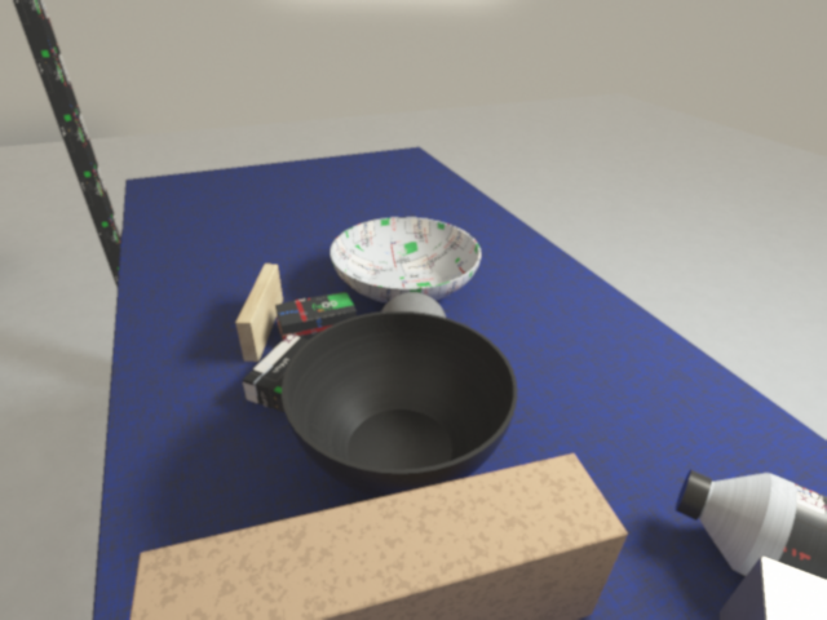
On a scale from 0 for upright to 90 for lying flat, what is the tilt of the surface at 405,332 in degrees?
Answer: 15
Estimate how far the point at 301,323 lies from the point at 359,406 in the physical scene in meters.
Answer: 0.122
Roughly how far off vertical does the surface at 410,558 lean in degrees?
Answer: 90
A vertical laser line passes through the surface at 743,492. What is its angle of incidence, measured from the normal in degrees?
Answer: 38
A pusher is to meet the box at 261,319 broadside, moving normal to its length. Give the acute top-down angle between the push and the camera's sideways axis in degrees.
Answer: 0
